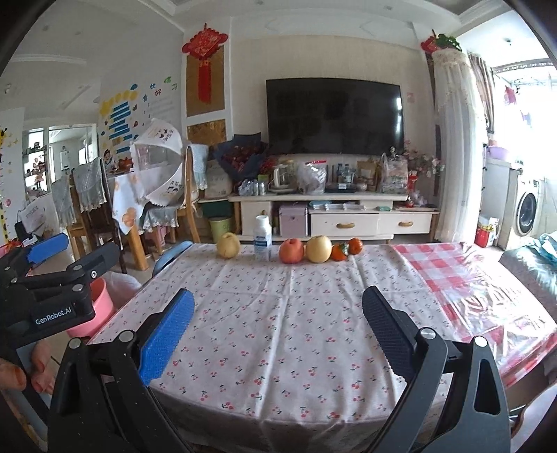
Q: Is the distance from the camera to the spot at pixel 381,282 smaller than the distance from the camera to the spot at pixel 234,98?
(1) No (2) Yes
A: 2
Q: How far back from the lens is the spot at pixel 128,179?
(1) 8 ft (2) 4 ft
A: 2
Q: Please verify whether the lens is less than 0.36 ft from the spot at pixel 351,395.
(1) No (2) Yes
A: 1
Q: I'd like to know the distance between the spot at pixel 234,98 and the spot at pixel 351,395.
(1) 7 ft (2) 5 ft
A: 1
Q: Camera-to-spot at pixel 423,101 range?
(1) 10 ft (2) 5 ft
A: 2
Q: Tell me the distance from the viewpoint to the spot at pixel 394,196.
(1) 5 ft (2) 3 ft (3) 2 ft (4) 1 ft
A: 1
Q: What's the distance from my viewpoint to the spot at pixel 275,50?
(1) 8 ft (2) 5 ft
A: 2
